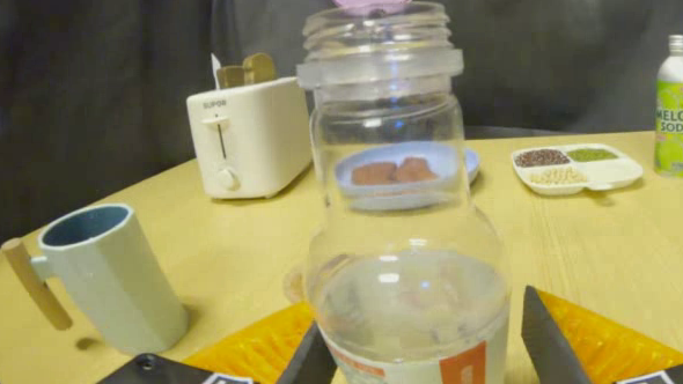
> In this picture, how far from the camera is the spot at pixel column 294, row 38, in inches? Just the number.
36.8
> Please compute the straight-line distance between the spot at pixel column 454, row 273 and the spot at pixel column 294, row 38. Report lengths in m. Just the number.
0.988
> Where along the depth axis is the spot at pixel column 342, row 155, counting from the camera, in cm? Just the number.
8.7
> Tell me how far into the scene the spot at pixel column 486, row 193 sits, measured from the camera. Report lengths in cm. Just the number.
40.0
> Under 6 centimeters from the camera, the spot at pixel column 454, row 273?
no
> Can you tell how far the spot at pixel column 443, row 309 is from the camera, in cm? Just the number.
8.8
